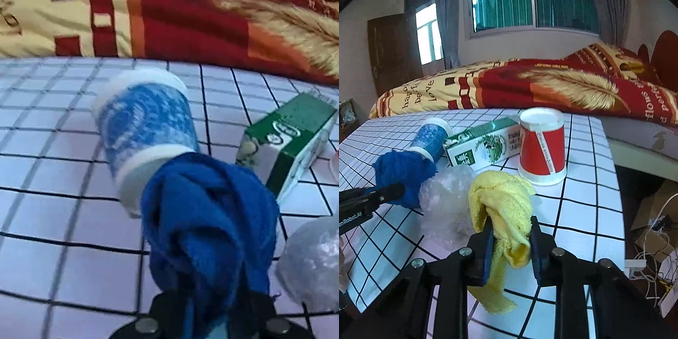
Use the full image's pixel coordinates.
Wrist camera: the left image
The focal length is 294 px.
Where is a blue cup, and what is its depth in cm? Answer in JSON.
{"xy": [143, 127], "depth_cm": 15.9}
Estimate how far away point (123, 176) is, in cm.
15.5
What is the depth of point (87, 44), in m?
0.370
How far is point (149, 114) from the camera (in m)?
0.164
